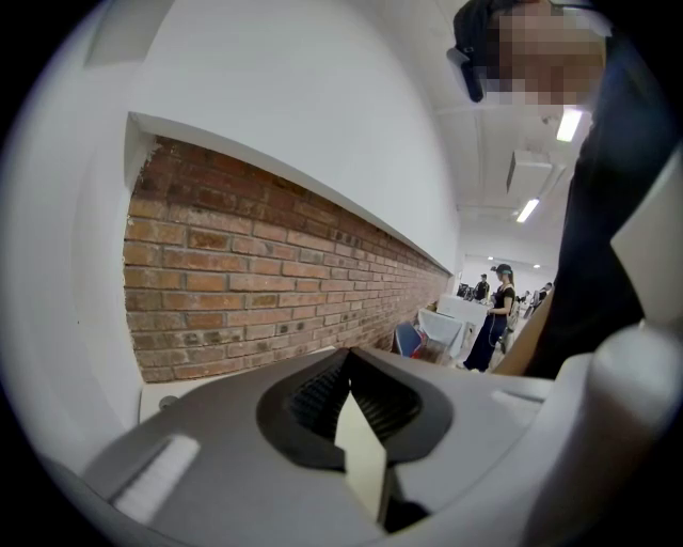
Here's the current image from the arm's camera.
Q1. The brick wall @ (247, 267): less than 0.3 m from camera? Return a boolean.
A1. false

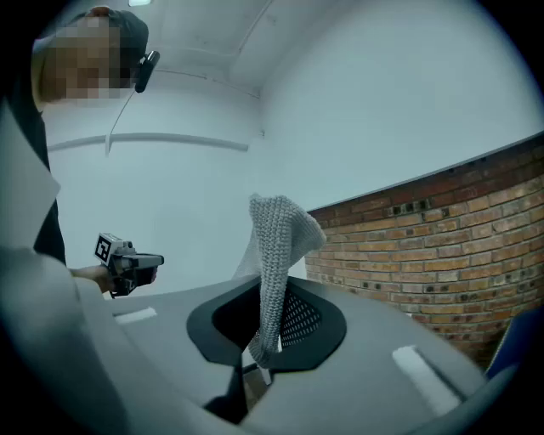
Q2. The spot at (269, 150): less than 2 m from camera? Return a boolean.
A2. true

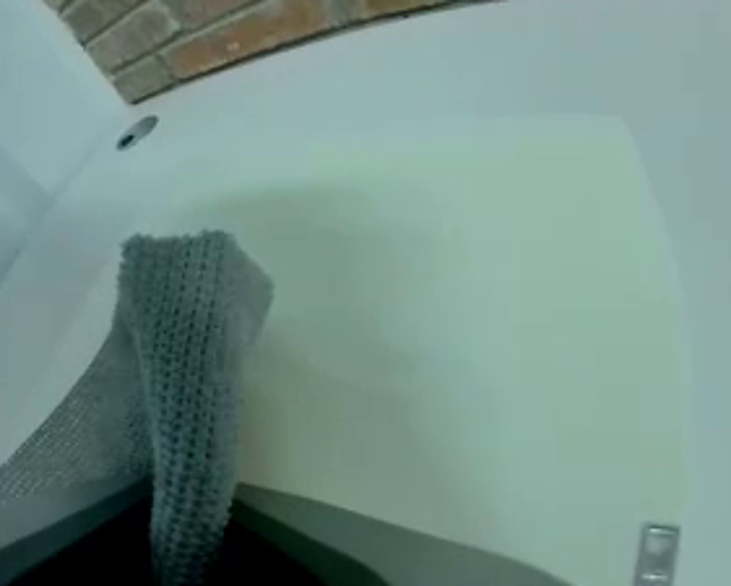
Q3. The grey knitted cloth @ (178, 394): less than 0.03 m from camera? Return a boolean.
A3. false

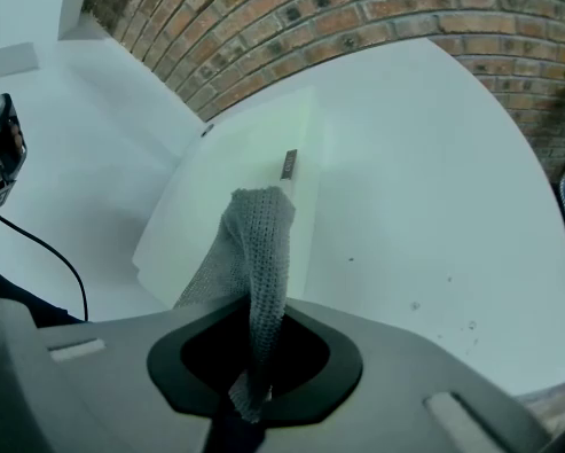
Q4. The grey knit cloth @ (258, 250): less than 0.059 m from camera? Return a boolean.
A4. false

